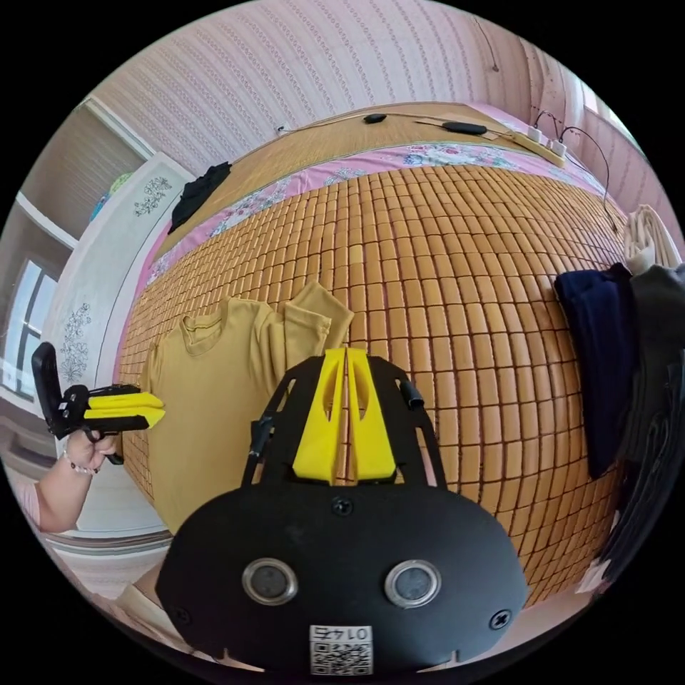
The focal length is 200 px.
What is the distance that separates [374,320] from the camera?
23.8 centimetres

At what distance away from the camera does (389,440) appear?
0.066 meters

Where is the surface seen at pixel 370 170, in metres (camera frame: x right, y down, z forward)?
(0.061, -0.409, 0.351)

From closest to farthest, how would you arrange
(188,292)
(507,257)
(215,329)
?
(507,257) < (215,329) < (188,292)

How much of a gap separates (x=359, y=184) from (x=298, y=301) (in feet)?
0.989

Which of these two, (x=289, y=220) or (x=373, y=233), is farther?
(x=289, y=220)

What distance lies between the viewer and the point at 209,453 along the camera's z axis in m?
0.261

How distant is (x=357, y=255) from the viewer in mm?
277

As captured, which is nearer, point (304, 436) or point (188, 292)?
point (304, 436)

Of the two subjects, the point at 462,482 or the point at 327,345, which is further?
the point at 327,345

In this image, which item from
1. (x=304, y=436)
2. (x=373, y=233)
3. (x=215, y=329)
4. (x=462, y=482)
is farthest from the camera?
(x=215, y=329)

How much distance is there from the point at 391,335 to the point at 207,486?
0.380 meters

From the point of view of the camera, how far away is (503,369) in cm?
17.4

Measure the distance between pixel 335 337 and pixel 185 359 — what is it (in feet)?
1.123

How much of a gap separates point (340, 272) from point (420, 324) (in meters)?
0.136

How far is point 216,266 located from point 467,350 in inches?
21.50

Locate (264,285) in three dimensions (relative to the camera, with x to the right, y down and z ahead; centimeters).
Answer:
(-14.0, -10.9, 32.3)

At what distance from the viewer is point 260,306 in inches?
11.28

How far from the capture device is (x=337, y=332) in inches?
9.80

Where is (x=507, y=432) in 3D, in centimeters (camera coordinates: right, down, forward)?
(16.9, 8.7, 15.4)

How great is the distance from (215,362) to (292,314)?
0.178m

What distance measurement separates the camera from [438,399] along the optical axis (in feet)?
0.623

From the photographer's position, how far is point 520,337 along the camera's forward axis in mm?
176
